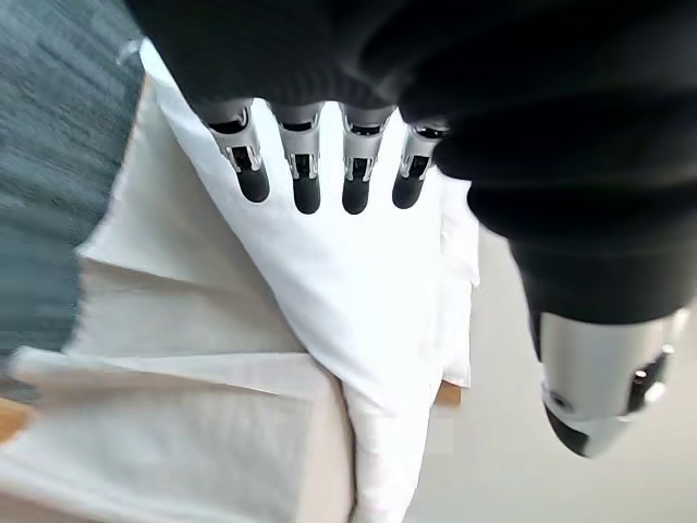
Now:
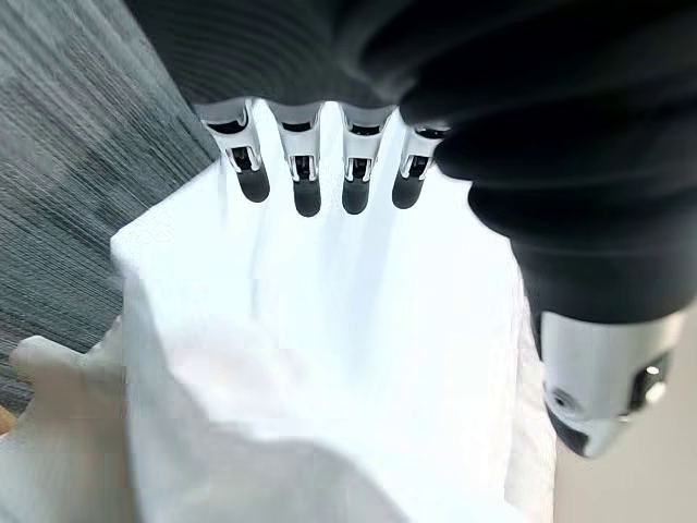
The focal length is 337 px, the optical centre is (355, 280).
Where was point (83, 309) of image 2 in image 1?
[21, 289]
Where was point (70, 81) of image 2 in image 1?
out of view
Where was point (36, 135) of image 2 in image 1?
out of view
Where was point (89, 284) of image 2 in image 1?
[15, 263]
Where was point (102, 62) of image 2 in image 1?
out of view
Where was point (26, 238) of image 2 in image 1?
out of view
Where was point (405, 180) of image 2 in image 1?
on the gripper
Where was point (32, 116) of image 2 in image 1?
out of view
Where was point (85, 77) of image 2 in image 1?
out of view
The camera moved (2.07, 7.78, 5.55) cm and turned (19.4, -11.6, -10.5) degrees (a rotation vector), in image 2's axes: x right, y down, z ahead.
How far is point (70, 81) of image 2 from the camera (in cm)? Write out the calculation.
Same point in image 1: out of view, so can't triangulate
Depth by eye ≈ 55.1 cm
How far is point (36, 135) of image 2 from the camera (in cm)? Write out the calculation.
Same point in image 1: out of view, so can't triangulate
Depth by eye ≈ 51.8 cm
